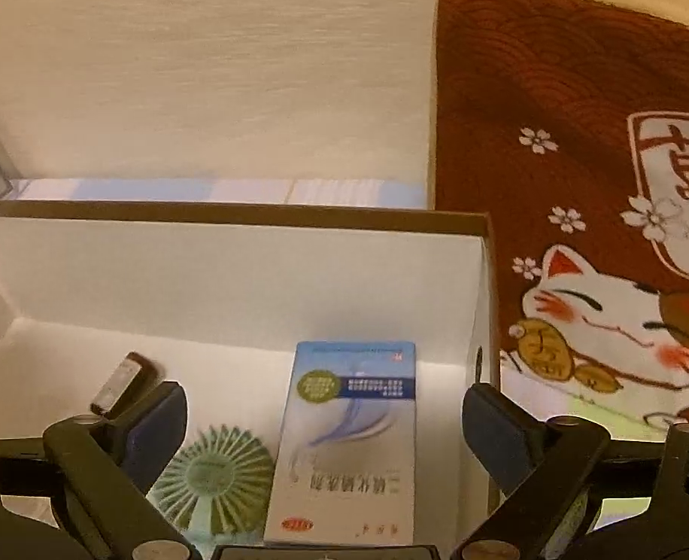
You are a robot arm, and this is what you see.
which one is more distant the surface at column 601, row 244 or the surface at column 135, row 93 -> the surface at column 135, row 93
Is the surface at column 108, row 510 located more distant from the camera compared to the surface at column 512, row 257? Reply YES or NO. -> NO
Find the distance between the surface at column 574, row 287 and the camera. -> about 262 mm
How far back from the lens is the surface at column 569, row 251? -> about 253 mm
distance from camera to the surface at column 353, row 491? -> about 234 mm
